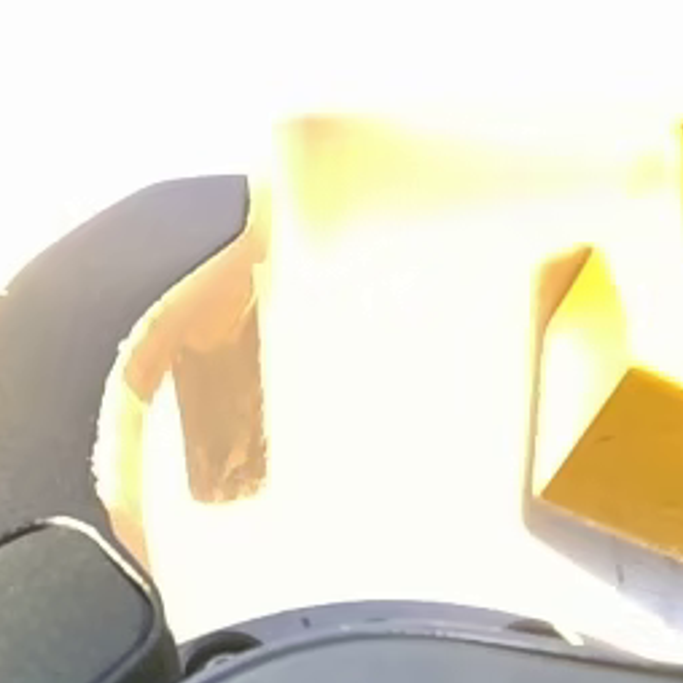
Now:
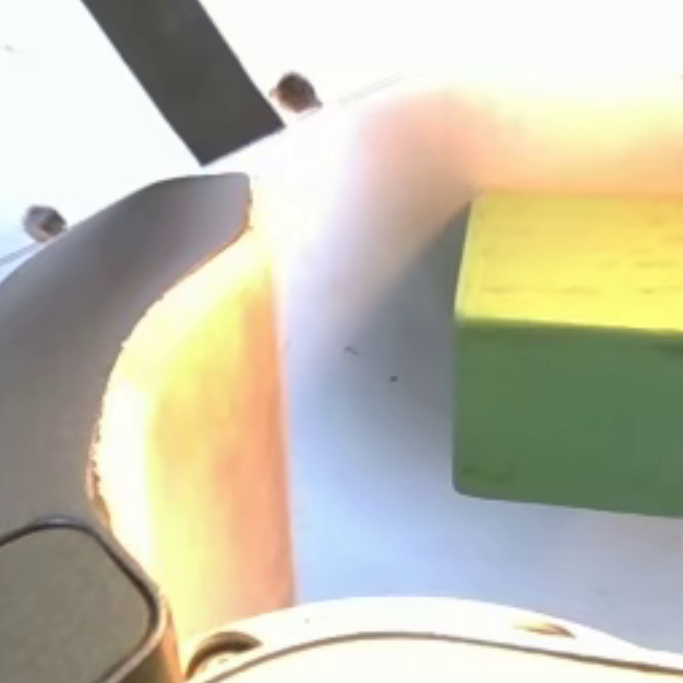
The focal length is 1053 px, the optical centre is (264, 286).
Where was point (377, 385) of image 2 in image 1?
out of view
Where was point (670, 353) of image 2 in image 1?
out of view
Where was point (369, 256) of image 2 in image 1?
out of view
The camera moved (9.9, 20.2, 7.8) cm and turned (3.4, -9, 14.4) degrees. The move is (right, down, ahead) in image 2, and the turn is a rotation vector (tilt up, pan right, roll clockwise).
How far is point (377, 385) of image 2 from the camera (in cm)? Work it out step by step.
Same point in image 1: out of view, so can't triangulate
Depth ≈ 22.7 cm
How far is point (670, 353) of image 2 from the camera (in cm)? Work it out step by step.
Same point in image 1: out of view, so can't triangulate
Depth ≈ 15.7 cm
